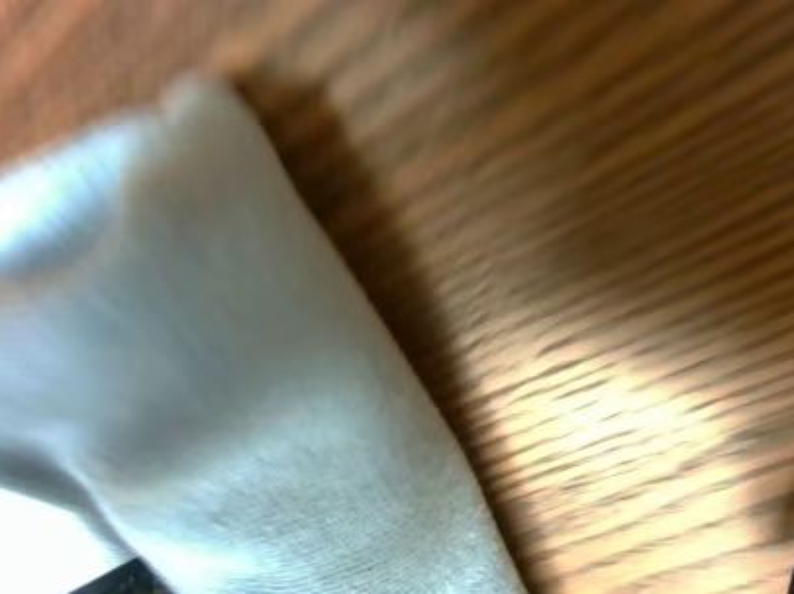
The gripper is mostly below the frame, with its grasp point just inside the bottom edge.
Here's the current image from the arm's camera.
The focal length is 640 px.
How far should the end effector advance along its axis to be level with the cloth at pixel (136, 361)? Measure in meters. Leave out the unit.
0.005
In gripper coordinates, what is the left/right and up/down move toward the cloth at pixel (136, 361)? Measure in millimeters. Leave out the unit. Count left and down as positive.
(48, -34)
